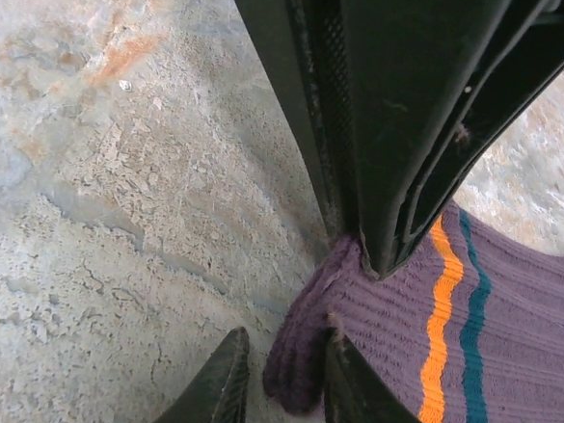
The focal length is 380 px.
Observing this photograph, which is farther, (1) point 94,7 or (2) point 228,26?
(2) point 228,26

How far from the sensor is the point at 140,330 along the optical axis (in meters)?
0.091

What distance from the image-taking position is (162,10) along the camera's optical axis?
132 mm

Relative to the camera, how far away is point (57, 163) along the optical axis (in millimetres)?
97

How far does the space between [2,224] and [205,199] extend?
5.0cm

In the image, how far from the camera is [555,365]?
0.153 meters

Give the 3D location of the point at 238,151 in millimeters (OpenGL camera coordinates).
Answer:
(-14, 20, -125)

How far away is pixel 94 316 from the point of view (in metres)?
0.088

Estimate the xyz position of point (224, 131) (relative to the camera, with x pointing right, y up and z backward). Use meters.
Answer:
(-0.019, 0.027, -0.125)

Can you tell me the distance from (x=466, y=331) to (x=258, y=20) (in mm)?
126

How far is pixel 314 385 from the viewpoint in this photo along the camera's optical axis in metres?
0.095

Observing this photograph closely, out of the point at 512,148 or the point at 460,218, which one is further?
the point at 512,148

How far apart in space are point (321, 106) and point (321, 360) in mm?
62

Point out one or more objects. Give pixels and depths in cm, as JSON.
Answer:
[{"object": "cuff", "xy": [298, 365], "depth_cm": 9.4}]

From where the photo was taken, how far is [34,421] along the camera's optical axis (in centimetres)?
7.6

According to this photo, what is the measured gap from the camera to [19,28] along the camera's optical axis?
0.344 ft

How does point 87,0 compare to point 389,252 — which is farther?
point 87,0
